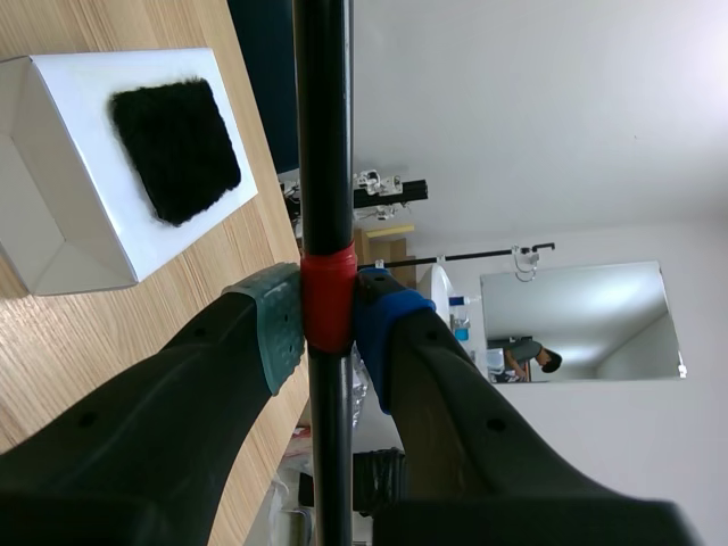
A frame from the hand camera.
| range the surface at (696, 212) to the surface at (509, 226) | 93 centimeters |
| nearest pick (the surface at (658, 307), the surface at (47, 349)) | The surface at (47, 349) |
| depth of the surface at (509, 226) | 244 centimeters |
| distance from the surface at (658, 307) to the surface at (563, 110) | 125 centimeters |
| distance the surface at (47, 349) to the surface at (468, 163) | 186 centimeters |
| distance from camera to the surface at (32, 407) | 25 centimeters |
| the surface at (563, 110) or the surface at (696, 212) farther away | The surface at (696, 212) |
